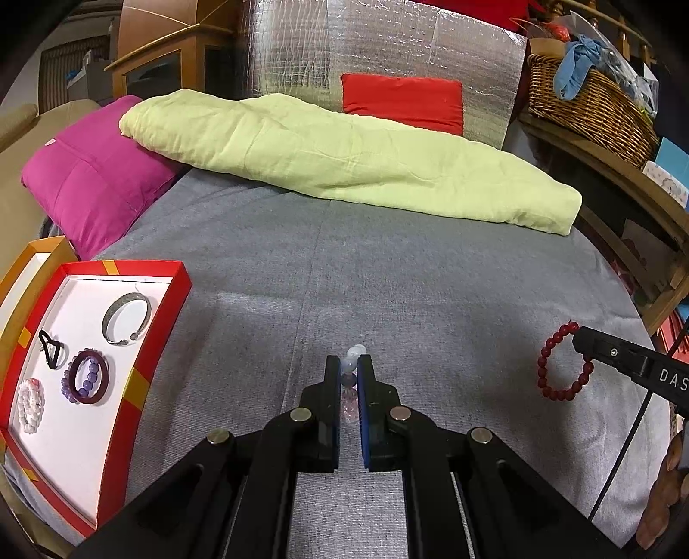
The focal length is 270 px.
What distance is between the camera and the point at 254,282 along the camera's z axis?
256mm

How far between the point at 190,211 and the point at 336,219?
0.228 metres

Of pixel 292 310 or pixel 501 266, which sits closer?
pixel 292 310

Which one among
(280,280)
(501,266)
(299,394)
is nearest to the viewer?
(299,394)

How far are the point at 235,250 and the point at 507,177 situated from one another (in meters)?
0.467

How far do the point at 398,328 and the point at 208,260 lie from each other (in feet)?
0.720

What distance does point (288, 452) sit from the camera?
0.208 feet

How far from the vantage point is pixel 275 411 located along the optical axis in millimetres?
169

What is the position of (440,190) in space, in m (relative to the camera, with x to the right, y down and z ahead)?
(0.157, -0.169, 0.384)

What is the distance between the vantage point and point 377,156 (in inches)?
14.12

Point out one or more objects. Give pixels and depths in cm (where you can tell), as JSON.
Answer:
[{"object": "purple bead bracelet", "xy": [86, 376]}, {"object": "white bead bracelet", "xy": [30, 404]}, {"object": "magenta pillow", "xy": [95, 189]}, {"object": "red-rimmed white tray", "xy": [142, 379], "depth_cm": 15.3}, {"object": "red cushion", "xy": [403, 101], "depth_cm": 67.2}, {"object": "wicker basket", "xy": [590, 108]}]

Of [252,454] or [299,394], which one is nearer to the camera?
[252,454]

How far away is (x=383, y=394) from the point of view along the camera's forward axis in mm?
91

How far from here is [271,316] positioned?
22.9 centimetres

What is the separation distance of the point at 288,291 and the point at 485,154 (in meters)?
0.457

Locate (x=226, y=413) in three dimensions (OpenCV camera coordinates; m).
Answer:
(-0.084, 0.085, 0.162)

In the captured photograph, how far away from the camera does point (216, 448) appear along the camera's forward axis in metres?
0.062

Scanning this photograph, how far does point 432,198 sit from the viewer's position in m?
0.383
